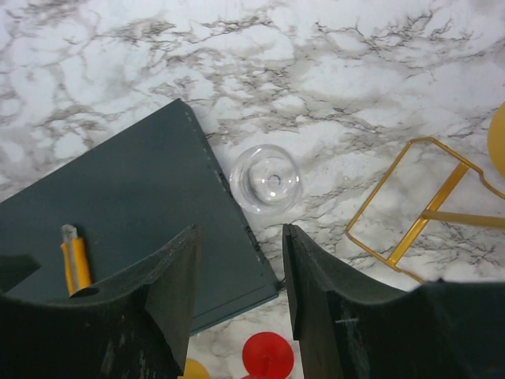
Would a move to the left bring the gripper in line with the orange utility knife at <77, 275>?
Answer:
Yes.
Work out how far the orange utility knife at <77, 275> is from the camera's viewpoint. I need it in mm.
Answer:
About 418 mm.
